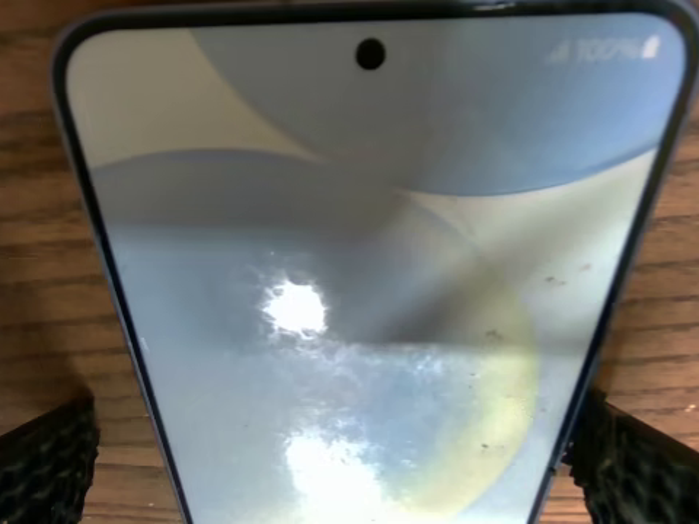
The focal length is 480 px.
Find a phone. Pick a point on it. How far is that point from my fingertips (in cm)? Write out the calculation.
Where the fingertips would meet: at (314, 430), depth ≈ 9.5 cm
Phone: at (370, 168), depth ≈ 6.0 cm
Forward = object depth − fingertip depth = 6.0 − 9.5 = -3.5 cm
Right of the fingertips ≈ 0.8 cm
Down from the fingertips ≈ -4.6 cm
Straight-line distance = √(forward² + right² + down²) = √((-3.5)² + 0.8² + (-4.6)²) = 5.8 cm
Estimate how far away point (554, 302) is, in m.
0.071
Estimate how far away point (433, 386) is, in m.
0.081
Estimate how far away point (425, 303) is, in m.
0.071
